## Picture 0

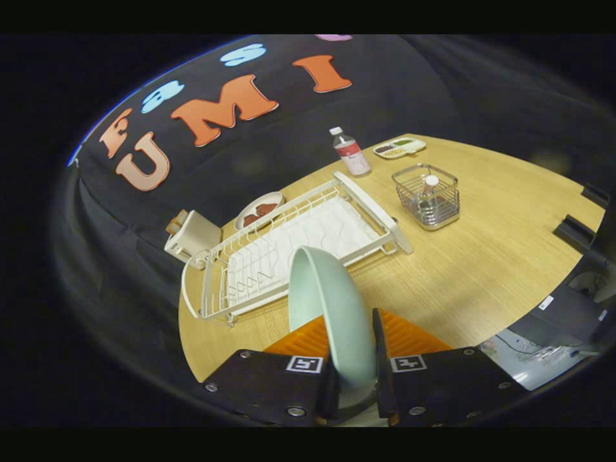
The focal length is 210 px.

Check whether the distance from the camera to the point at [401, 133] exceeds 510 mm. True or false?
True.

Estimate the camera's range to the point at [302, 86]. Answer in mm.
585 mm.

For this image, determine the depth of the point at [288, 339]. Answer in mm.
97 mm.

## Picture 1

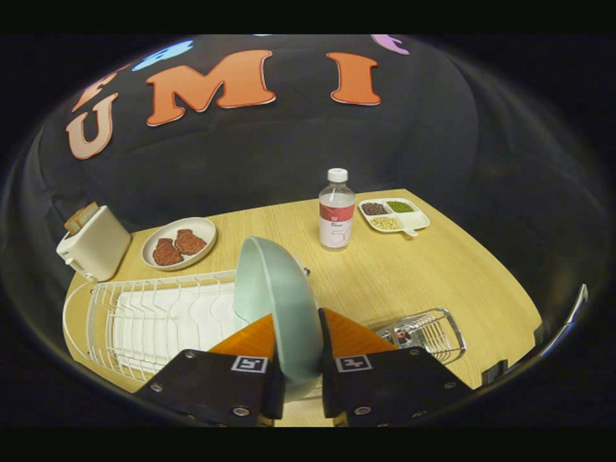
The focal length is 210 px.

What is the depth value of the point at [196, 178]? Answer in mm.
527 mm.

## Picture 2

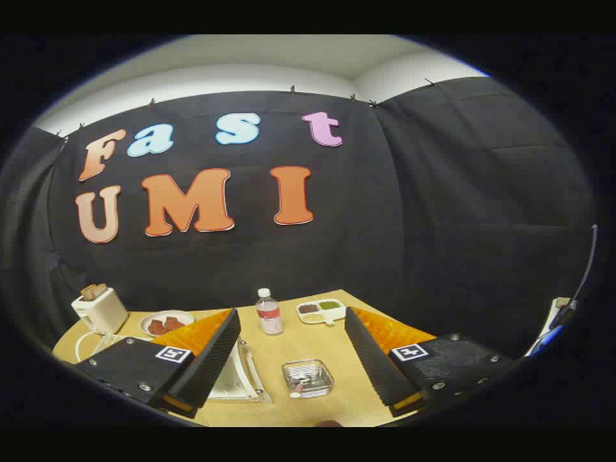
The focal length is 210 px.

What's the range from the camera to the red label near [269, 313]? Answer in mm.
472 mm.

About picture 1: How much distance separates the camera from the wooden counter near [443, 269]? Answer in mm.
343 mm.

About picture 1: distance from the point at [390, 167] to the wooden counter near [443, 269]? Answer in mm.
422 mm.

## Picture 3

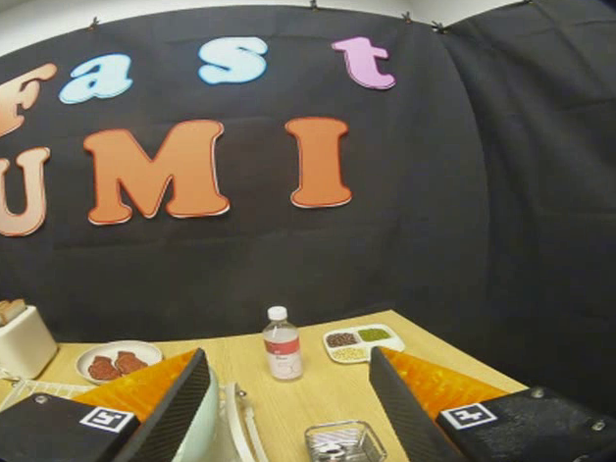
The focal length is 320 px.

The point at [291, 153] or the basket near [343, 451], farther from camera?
The point at [291, 153].

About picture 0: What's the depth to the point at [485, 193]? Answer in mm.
311 mm.

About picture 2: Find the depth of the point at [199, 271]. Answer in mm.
690 mm.

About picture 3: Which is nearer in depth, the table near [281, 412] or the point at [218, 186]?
The table near [281, 412].

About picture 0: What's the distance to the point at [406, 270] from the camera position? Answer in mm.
281 mm.

